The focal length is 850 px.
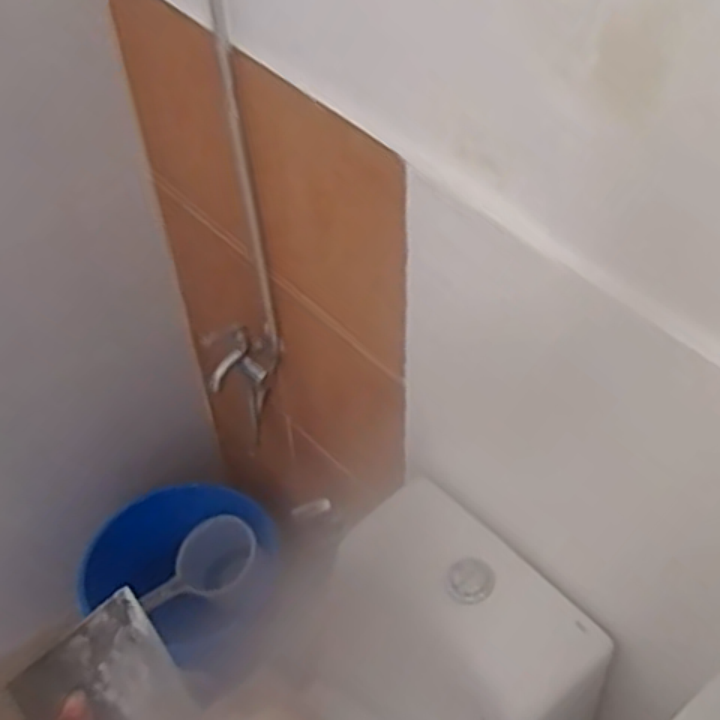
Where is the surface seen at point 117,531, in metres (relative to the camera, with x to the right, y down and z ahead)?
(-0.461, 0.332, 1.652)

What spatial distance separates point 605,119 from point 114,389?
1.27 meters

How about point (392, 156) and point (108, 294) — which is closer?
point (392, 156)

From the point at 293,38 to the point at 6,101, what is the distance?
1.971ft

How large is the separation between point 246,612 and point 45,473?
473 millimetres

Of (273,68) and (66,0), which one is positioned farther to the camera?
(66,0)

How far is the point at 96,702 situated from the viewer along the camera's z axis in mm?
573

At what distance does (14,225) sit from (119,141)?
0.710ft

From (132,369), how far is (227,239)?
315 mm

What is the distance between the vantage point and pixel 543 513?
103.1 centimetres

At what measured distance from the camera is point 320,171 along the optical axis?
3.242 feet

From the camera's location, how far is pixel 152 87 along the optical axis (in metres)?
1.47

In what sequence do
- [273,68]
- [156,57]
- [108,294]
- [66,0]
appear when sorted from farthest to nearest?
[108,294]
[156,57]
[66,0]
[273,68]

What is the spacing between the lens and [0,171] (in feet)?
4.64

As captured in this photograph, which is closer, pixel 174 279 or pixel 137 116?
pixel 137 116

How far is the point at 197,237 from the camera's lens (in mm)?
1666

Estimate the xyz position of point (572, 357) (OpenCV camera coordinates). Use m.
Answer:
(0.247, -0.002, 0.979)

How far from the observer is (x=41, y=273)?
1534 mm

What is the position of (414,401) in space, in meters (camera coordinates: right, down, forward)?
(0.071, 0.054, 1.099)

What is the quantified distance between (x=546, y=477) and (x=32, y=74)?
95.1cm

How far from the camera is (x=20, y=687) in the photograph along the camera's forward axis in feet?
1.82

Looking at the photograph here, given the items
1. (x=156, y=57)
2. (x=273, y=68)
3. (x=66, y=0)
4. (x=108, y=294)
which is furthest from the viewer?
(x=108, y=294)

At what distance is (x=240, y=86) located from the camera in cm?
105.2
